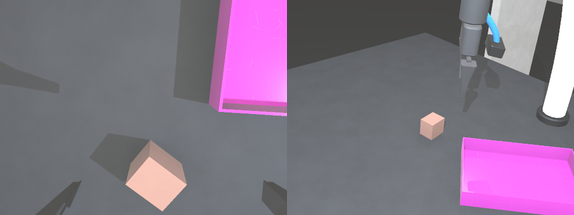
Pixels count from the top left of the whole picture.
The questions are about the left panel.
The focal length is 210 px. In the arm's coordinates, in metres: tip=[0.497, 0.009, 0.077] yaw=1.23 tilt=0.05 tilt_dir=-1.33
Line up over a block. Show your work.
Block: at (156, 176)
Going straight down, the gripper lands at: (162, 115)
Offset right in the image ≈ -0.007 m
Offset up in the image ≈ -0.051 m
Image right, in the arm's axes = (cos(yaw), sin(yaw)) = (cos(1.23), sin(1.23)) = (0.334, 0.942)
Image up, in the arm's axes = (-sin(yaw), cos(yaw)) = (-0.942, 0.334)
Move = offset right * image right + offset up * image up = -0.007 * (0.334, 0.942) + (-0.051) * (-0.942, 0.334) = (0.046, -0.024) m
Target = tip + move = (0.497, 0.009) + (0.046, -0.024) = (0.543, -0.015) m
Length of the move = sqrt(0.046^2 + (-0.024)^2) = 0.052 m
Lined up to begin with (within 0.02 m)? 0.052 >= 0.02, so no
